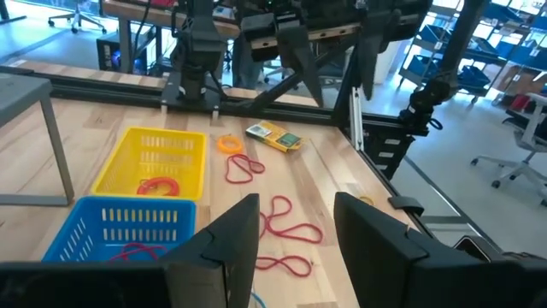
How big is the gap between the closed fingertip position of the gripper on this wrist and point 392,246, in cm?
4.8

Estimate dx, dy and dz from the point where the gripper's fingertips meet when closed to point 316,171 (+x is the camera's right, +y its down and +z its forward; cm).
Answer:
(6.6, 0.8, 40.5)

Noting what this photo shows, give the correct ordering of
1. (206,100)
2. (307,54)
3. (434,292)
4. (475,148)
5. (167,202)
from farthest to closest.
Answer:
(475,148)
(206,100)
(167,202)
(307,54)
(434,292)

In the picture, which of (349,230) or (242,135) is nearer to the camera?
(349,230)

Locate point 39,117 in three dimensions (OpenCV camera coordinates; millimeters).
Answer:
(-408, -68, 475)

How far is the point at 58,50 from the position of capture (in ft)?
9.896

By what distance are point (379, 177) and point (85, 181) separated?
492mm

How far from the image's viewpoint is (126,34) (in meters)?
1.678

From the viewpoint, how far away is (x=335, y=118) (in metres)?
0.697

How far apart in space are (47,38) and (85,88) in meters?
3.724

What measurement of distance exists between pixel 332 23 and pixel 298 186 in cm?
26.1

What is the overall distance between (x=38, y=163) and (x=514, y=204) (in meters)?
2.943

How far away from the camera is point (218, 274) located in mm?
53

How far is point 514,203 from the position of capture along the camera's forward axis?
223.4cm

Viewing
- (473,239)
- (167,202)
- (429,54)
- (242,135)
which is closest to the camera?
(167,202)

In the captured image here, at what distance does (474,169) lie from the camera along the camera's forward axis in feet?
8.560

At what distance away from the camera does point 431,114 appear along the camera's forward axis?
0.747 meters

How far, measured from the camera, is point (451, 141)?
311.2 centimetres

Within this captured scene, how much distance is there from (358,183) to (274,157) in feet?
0.530

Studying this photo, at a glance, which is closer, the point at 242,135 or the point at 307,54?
the point at 307,54

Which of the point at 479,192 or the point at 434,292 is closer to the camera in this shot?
the point at 434,292

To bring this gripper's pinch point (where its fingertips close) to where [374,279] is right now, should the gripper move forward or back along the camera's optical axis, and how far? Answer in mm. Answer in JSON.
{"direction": "back", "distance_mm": 35}

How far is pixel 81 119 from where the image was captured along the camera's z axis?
50.1 centimetres

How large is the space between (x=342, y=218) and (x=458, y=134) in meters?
3.956

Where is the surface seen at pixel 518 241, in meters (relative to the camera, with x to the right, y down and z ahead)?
(1.615, 0.564, 1.819)

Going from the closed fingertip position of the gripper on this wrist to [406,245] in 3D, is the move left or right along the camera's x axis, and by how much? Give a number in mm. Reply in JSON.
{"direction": "right", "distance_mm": 21}

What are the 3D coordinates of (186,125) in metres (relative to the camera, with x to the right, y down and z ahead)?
(-0.179, -0.063, 0.559)
